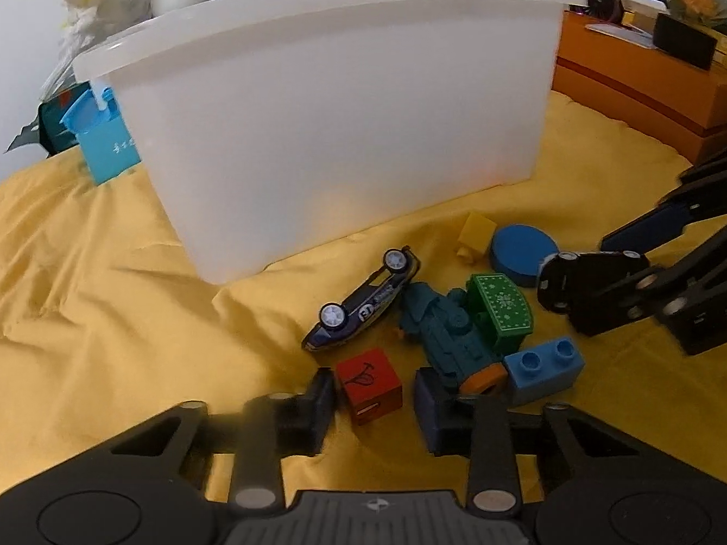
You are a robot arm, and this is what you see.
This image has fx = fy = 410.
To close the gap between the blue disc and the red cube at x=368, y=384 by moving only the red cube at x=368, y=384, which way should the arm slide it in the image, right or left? Right.
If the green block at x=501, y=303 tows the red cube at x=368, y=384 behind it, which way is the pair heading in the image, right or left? Right.
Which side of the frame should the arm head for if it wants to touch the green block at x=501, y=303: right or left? Right.
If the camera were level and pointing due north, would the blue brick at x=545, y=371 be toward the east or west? East.
